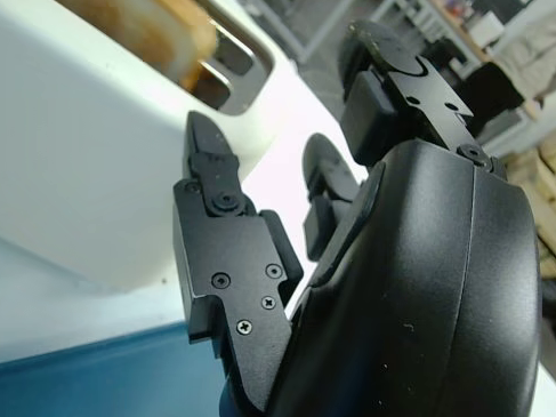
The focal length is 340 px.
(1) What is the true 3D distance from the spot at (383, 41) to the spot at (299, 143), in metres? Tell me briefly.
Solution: Best guess: 0.377 m.
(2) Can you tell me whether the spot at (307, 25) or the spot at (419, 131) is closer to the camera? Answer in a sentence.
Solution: The spot at (419, 131) is closer to the camera.
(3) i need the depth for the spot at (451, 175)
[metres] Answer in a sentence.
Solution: It's roughly 0.070 m from the lens.
